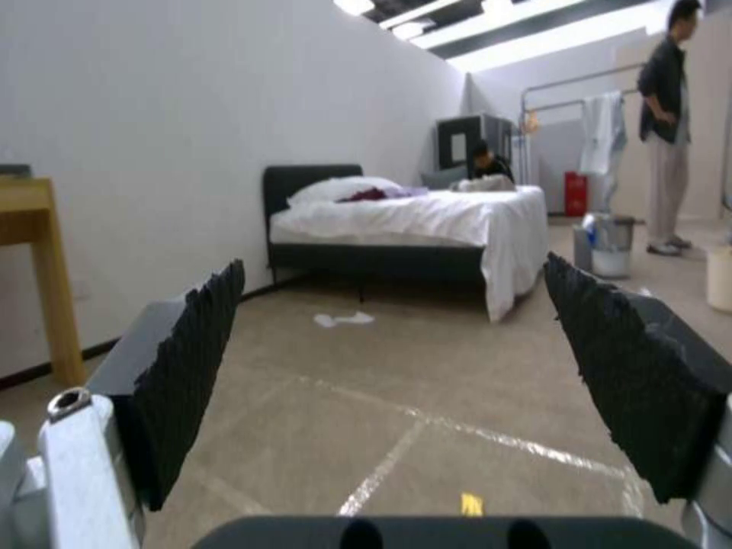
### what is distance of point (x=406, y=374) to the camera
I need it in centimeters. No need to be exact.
165cm

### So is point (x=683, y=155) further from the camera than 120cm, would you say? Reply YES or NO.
YES

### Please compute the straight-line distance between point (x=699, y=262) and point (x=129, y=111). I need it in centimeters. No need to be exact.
411cm

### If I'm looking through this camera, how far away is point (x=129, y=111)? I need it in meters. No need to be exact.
2.34m

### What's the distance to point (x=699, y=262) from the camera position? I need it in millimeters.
2794mm

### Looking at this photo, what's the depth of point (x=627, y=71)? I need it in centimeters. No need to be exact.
505cm

